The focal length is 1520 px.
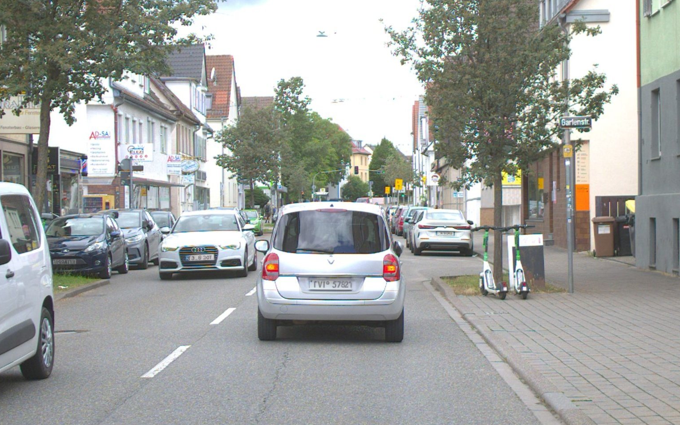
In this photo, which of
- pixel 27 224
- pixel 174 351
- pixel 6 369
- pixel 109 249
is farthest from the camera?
pixel 109 249

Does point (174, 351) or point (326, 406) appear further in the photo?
point (174, 351)

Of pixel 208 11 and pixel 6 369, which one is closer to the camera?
pixel 6 369

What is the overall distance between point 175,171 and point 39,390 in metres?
60.4

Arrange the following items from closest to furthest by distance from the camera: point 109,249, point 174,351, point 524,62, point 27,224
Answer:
1. point 27,224
2. point 174,351
3. point 524,62
4. point 109,249

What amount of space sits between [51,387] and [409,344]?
15.7 feet

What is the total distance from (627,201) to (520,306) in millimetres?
17751

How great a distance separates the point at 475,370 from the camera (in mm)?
14533

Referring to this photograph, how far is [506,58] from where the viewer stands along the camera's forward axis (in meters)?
27.1

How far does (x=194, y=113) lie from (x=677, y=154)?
50994 millimetres

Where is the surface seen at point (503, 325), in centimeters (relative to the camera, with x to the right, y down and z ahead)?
(213, 146, 1980)

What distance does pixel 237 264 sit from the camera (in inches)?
1270

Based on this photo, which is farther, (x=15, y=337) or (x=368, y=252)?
(x=368, y=252)

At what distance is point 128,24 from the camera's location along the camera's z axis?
28.0 meters

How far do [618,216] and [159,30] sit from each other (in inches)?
642

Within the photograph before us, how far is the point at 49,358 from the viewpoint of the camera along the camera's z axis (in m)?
13.3

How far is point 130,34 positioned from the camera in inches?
1083

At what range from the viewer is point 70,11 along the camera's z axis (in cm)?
2909

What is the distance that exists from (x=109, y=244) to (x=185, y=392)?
69.4ft

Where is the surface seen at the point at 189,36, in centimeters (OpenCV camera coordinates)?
(-289, -337, 2933)

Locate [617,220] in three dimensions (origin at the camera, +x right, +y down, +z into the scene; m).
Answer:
(7.29, 0.22, 40.20)

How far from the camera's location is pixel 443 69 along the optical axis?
27939mm

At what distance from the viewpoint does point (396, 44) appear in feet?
94.0
